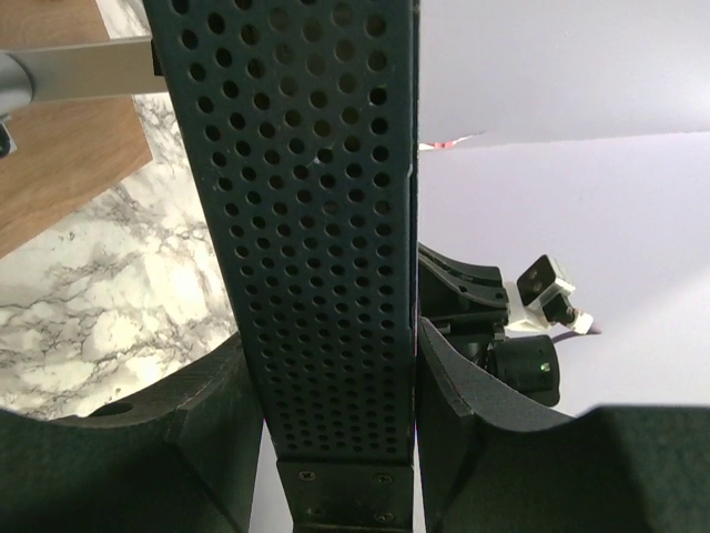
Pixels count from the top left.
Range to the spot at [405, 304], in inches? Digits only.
4.0
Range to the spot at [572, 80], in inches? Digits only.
27.3
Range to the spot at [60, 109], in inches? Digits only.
14.7
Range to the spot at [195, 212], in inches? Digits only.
24.6
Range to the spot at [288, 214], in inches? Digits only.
3.6
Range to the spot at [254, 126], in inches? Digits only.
3.3
